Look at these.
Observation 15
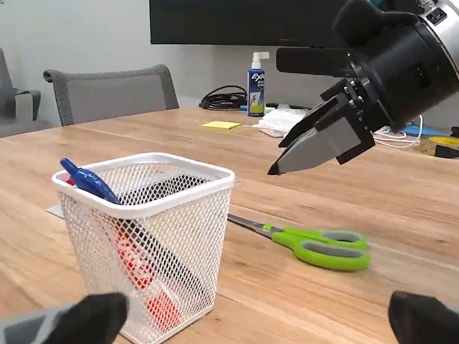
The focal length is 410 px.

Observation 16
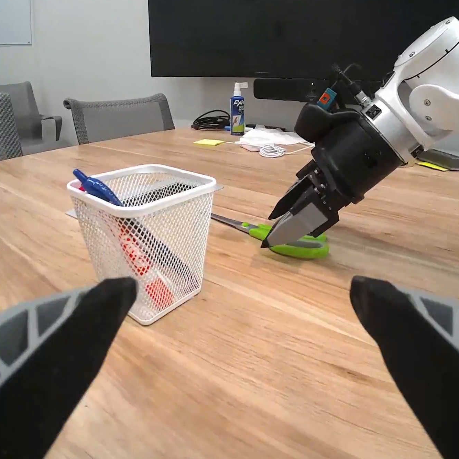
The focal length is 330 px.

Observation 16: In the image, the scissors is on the right.
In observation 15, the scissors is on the right.
